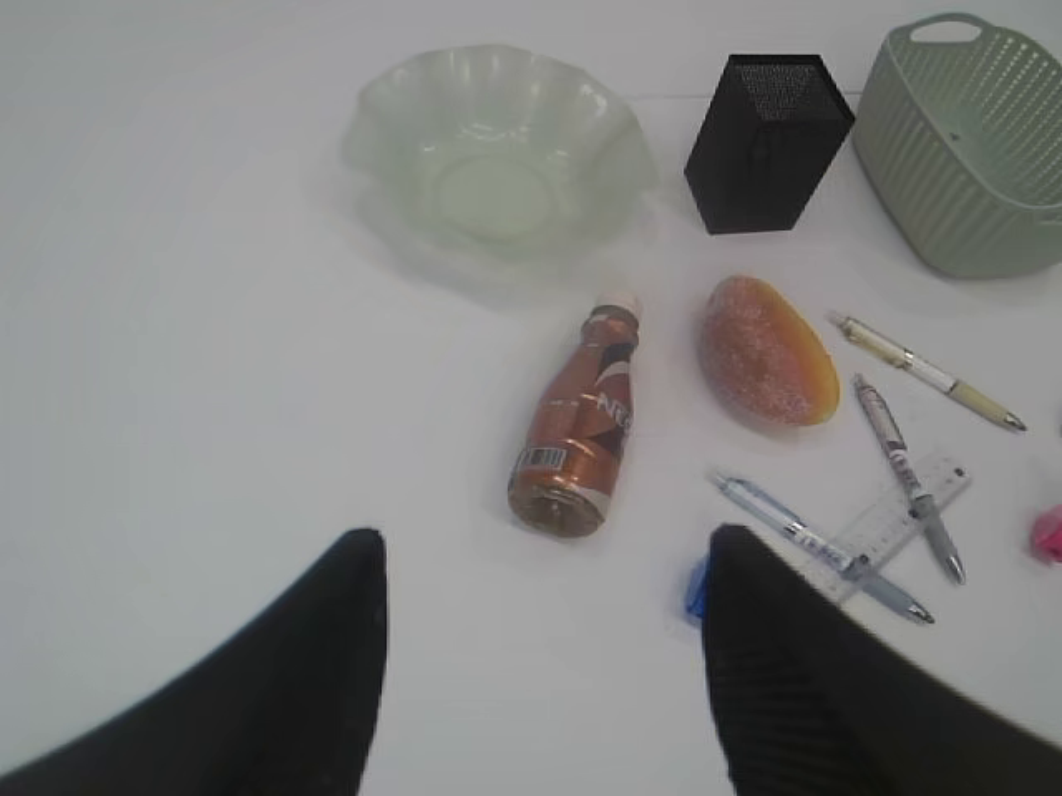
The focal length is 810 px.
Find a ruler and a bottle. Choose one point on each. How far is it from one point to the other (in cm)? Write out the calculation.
Ruler: at (886, 526), depth: about 49.5 cm
Bottle: at (566, 471), depth: about 43.2 cm
Offset in the image plane: about 19.9 cm
Depth offset = 49.5 - 43.2 = 6.3 cm
Total distance = sqrt(offset in the image plane^2 + depth offset^2) = sqrt(19.9^2 + 6.3^2) = 20.9 cm
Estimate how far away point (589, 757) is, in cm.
41.2
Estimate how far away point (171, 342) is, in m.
0.508
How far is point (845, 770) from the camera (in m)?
0.072
